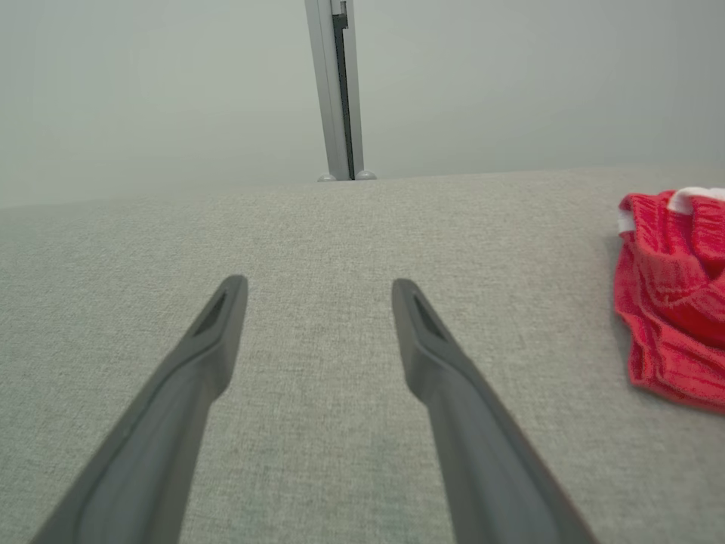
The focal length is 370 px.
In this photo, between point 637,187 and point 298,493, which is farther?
point 637,187

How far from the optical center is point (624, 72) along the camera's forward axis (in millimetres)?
537

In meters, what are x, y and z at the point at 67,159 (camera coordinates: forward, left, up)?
(0.684, 0.604, 0.233)

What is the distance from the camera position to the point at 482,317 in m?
0.202

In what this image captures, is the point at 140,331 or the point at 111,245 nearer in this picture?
the point at 140,331

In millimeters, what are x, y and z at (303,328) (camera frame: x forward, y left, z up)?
(202, 33, -31)

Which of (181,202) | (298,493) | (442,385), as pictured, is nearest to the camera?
(442,385)

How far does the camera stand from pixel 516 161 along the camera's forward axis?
0.631 metres

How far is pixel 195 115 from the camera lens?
0.616m

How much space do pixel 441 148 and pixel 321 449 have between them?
0.572 m

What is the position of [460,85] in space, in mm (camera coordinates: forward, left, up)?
(566, -147, 283)

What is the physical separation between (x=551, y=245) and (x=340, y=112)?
459 mm

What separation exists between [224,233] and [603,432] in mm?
270

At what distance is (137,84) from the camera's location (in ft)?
1.933

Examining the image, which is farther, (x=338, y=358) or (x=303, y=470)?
(x=338, y=358)

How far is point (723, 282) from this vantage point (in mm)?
150

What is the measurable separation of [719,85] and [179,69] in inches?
31.66

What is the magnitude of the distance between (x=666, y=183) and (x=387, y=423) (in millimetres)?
318

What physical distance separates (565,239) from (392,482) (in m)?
0.194

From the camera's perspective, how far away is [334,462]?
14.8 cm

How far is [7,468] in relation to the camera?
0.148 m

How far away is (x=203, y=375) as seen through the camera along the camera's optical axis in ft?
0.246

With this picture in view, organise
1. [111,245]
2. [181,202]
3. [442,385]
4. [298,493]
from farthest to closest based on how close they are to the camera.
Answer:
[181,202]
[111,245]
[298,493]
[442,385]
